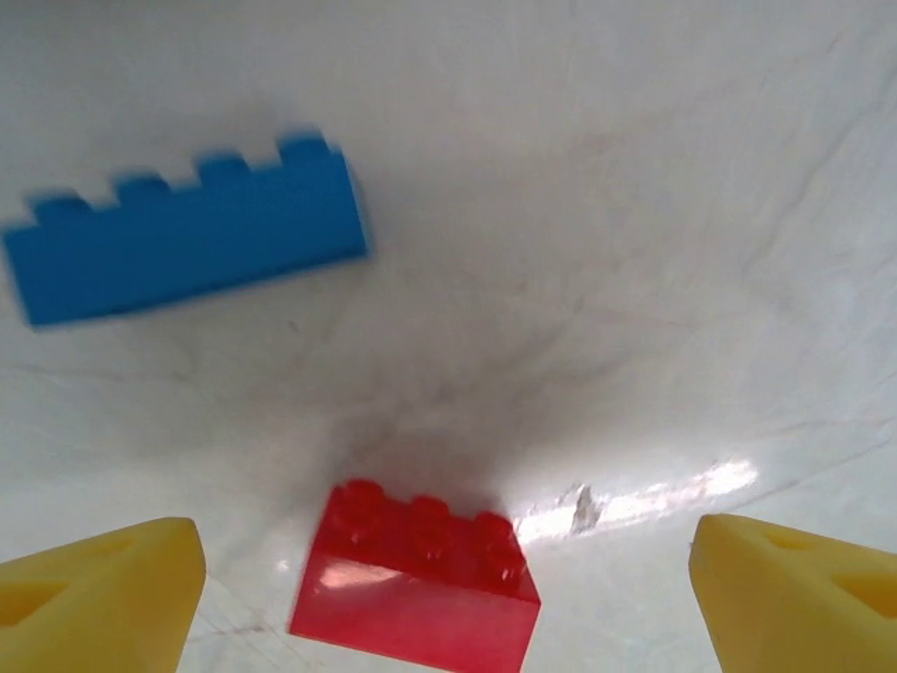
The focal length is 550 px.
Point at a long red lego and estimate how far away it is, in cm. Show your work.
Location: (415, 582)
Edges: (309, 552), (538, 609)
Size in pixels = sqrt((538 - 309)^2 + (609 - 552)^2) = 236 px
Actual size: about 4.8 cm
Distance from the camera = focal length * actual size / size in pixels = 550 * 4.8 / 236 = 11.2 cm
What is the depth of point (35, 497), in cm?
13.4
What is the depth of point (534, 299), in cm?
13.3
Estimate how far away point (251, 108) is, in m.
0.125
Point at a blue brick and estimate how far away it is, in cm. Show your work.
Location: (254, 223)
Edges: (173, 190), (199, 296)
Size in pixels = sqrt((199 - 173)^2 + (296 - 190)^2) = 109 px
Actual size: about 1.9 cm
Distance from the camera = focal length * actual size / size in pixels = 550 * 1.9 / 109 = 9.6 cm
